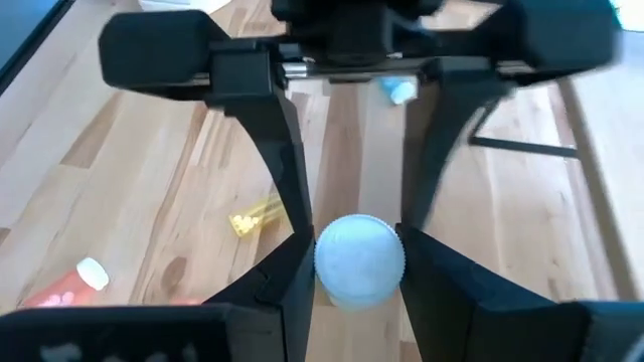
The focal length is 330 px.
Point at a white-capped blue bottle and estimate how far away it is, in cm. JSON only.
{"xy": [359, 257], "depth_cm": 9.2}
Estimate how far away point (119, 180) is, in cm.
31.5
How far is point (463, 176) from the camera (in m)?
0.337
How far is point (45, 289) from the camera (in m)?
0.260
